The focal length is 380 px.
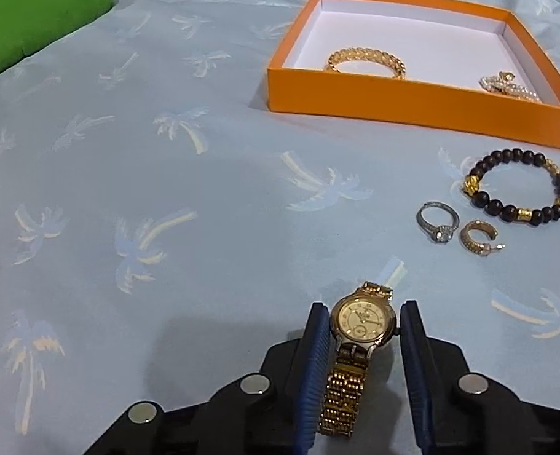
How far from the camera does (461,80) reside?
0.826ft

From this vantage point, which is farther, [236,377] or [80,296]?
[80,296]

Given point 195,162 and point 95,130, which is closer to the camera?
point 195,162

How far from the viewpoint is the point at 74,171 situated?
21.3cm

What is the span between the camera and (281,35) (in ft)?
1.033

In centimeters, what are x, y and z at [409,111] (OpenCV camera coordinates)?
(7.7, -7.1, 21.1)

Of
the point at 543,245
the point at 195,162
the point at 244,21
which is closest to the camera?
the point at 543,245

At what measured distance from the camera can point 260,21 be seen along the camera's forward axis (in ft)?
1.112

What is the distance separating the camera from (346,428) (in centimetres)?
10.8

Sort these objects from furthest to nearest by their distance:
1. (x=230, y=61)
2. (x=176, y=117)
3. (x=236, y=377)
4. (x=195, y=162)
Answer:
(x=230, y=61)
(x=176, y=117)
(x=195, y=162)
(x=236, y=377)

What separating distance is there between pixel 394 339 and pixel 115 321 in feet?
0.374

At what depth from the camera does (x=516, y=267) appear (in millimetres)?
146

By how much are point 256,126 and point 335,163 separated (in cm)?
5.8

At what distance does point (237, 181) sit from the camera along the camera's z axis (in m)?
0.194

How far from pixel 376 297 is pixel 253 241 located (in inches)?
2.69

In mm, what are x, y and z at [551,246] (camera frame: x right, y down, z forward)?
(131, 11, 150)

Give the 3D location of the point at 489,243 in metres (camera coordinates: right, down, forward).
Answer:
(0.096, 0.008, 0.157)

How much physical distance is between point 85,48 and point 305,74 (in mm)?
288

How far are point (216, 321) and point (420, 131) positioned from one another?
0.160m

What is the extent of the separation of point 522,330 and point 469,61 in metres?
0.247

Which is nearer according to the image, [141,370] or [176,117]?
[141,370]

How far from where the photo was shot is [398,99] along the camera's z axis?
0.208 meters

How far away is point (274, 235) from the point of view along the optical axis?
0.556ft
